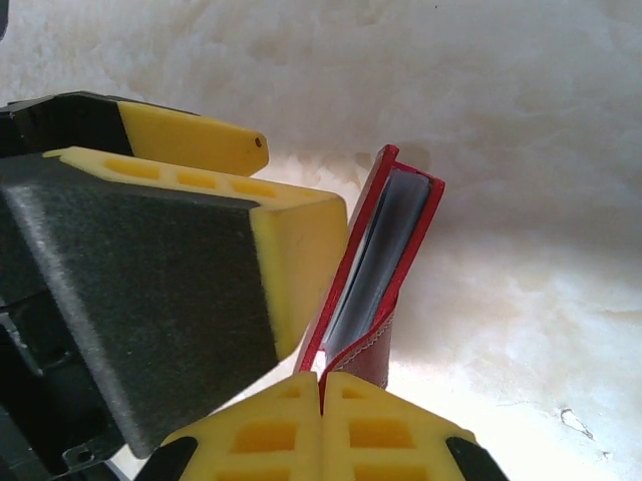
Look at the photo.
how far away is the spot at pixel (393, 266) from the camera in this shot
7 in.
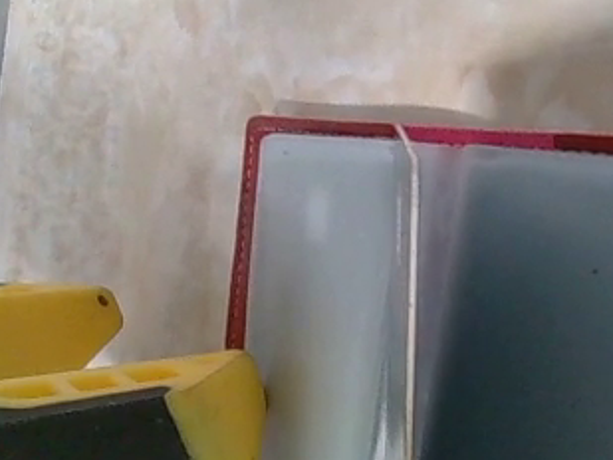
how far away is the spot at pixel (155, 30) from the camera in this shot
11 in.
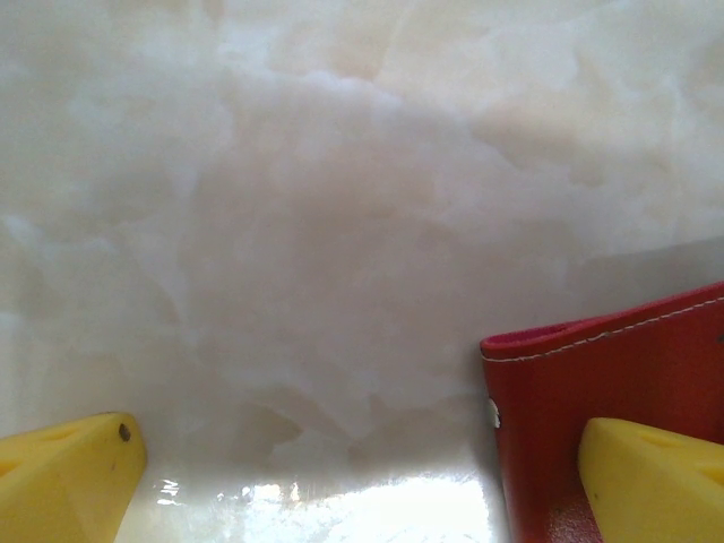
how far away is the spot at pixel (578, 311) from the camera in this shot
4 in.
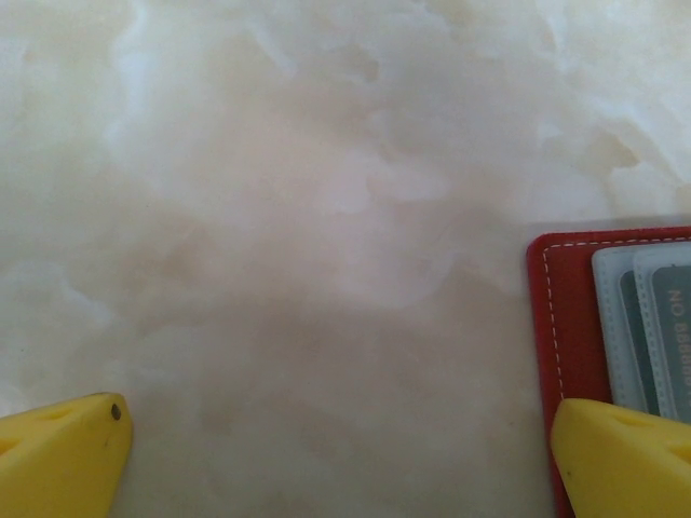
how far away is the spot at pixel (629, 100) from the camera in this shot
4 in.
